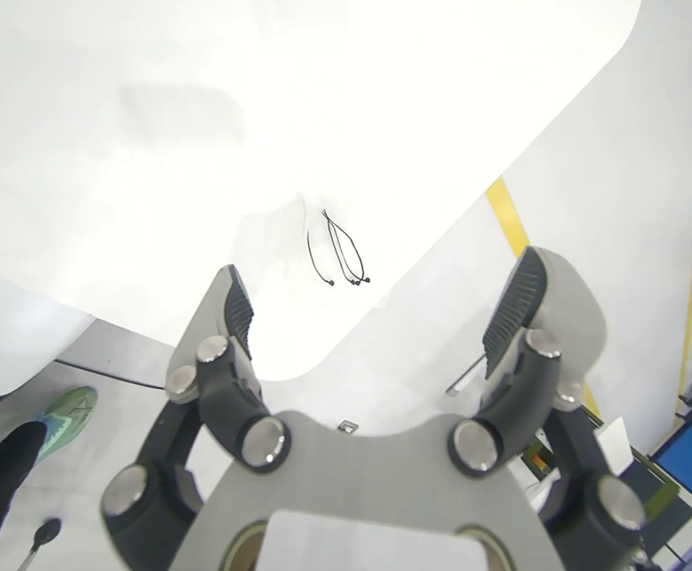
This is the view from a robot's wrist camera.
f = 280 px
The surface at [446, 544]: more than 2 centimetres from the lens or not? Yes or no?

yes

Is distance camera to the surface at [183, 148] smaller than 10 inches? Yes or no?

yes

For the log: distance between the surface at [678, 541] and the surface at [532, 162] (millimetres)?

That's roughly 4949 millimetres.

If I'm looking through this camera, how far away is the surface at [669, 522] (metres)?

Maybe 1.831 metres.

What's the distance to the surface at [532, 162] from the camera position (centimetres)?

It's 111.4 centimetres away.

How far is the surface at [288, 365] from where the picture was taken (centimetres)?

Its depth is about 32.8 centimetres.

